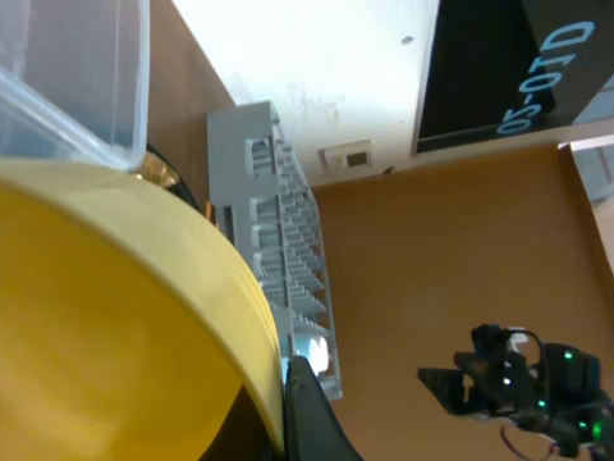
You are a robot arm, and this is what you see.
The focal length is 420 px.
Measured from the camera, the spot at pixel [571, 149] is one thousand one hundred twenty-five millimetres away.
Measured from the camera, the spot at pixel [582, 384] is five hundred seventy-nine millimetres away.
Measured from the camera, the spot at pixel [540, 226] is one thousand one hundred fourteen millimetres away.
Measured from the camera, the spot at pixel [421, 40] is seven hundred eighteen millimetres away.
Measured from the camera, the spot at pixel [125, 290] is one hundred twenty-one millimetres away.
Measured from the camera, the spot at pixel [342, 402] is one thousand eighty-three millimetres away.
